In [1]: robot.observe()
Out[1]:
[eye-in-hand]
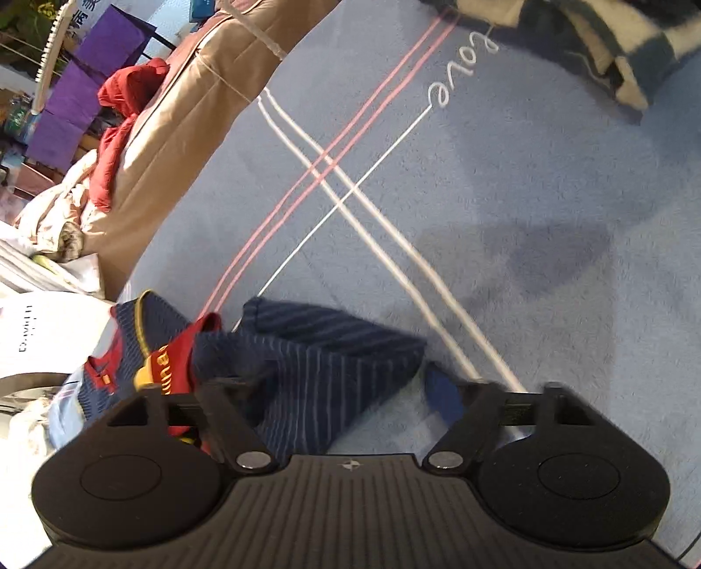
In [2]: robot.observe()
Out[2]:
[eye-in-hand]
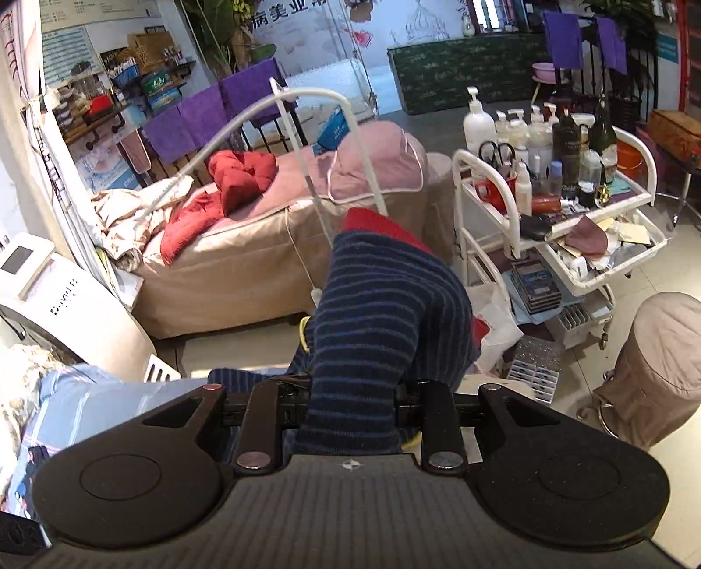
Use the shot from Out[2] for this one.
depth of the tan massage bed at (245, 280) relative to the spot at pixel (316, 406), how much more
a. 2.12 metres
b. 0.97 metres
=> b
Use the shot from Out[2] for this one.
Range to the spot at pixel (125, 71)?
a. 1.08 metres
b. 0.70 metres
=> a
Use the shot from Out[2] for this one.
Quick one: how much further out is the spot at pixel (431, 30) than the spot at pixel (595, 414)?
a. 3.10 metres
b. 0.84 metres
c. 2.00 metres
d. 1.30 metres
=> d
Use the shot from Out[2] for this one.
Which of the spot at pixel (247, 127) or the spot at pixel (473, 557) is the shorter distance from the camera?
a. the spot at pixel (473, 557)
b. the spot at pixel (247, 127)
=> a
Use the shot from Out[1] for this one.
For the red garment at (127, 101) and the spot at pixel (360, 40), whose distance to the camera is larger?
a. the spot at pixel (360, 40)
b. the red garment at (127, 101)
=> b
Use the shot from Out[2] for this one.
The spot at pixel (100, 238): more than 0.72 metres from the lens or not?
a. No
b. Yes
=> b
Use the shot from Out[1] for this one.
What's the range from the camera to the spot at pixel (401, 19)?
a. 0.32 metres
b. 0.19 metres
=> b
